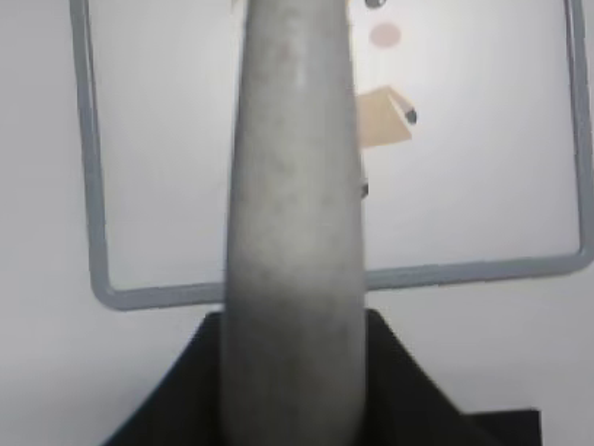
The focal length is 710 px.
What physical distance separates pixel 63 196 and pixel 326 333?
0.254 metres

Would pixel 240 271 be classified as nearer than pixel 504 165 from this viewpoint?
Yes

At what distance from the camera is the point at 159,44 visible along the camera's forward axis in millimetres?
315

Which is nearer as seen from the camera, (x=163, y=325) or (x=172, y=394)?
(x=172, y=394)

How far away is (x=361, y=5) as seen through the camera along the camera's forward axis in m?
0.314

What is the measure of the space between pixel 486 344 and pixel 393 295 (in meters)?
0.047

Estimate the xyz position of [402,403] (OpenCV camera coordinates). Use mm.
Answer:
(13, 22, 89)

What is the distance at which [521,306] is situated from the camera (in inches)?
12.56

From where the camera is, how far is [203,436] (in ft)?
0.283

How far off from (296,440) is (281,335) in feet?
0.043

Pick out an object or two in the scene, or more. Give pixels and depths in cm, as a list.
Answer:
- handle (291, 190): 9.1 cm

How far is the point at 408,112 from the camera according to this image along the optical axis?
1.031 ft

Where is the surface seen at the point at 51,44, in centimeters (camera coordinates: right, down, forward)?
(-10.9, -7.9, 31.8)

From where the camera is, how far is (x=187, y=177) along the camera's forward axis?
0.315 meters

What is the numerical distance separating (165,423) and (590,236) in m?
0.270

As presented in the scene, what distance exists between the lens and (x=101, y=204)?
31.6 cm

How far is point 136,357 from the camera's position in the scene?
320 mm
